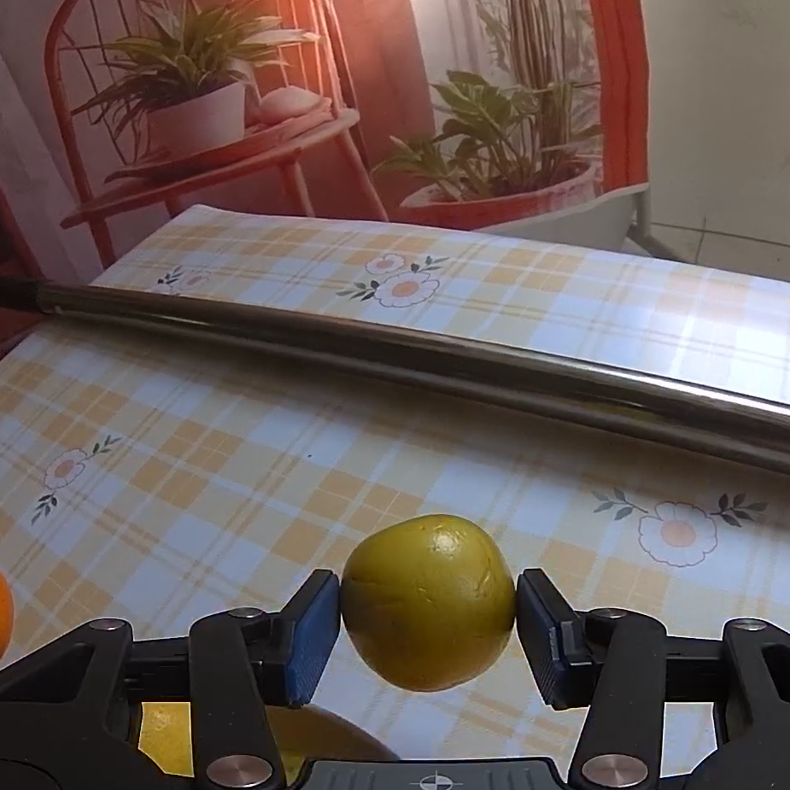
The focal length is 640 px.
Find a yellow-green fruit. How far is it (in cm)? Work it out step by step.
Position in the image: (426, 599)
Edge pixels: (349, 635), (509, 571)
Apparent span = √((509 − 349)² + (635 − 571)²) = 172 px
Actual span ≈ 3.9 cm
Depth = focal length × actual span ÷ apparent span = 640 × 3.9 ÷ 172 = 14.5 cm
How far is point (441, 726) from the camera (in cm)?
19.5
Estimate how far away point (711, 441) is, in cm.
23.8
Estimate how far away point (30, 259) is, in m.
0.805
